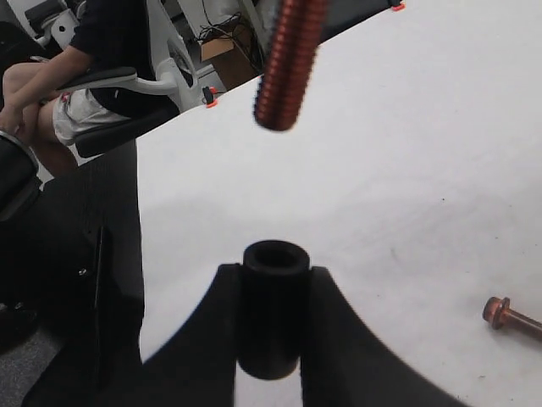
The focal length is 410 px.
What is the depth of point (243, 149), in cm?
51.1
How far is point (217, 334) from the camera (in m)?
0.083
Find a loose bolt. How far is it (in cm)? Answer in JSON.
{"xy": [508, 316], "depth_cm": 23.8}
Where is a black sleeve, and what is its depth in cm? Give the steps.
Pixel: (273, 318)
Edge pixels: (267, 380), (277, 239)
Apparent size = √((277 - 267)² + (380 - 239)²) = 141 px
Physical size ≈ 3.7 cm
Distance from the camera = focal length · physical size / apparent size = 410 · 3.7 / 141 = 10.8 cm
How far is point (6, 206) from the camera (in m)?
0.380
